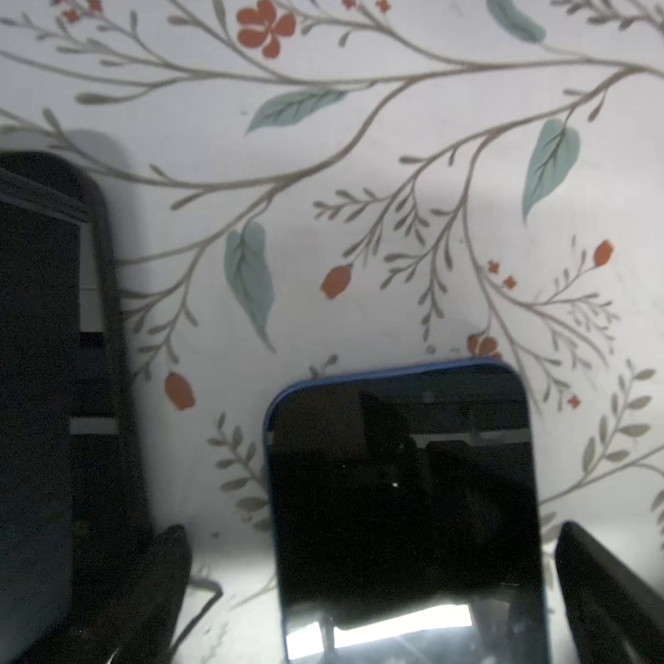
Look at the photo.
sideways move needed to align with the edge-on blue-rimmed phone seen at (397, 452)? Right by 0.3 inches
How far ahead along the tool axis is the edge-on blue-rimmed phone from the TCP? 0.7 inches
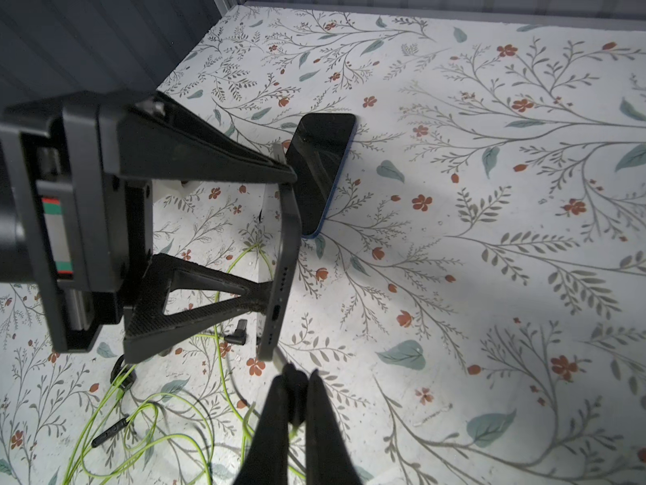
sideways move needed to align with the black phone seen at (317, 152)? Right by 0.6 inches
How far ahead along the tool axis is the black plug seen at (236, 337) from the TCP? 4.6 inches
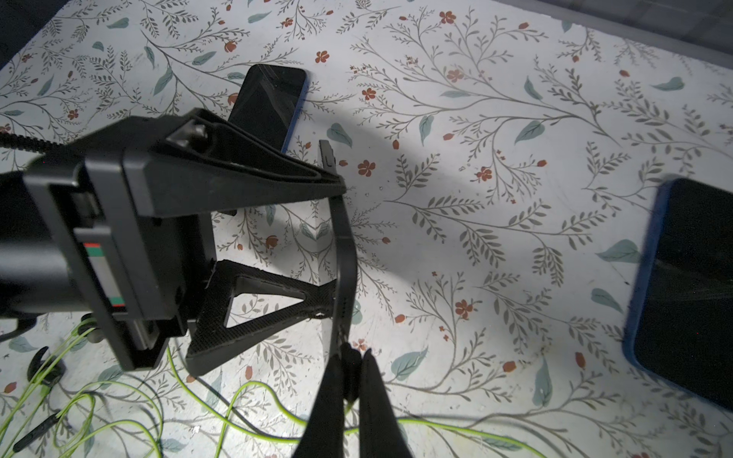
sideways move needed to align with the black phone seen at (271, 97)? Left by 3.5 inches
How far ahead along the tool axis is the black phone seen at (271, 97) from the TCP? 9.1 inches
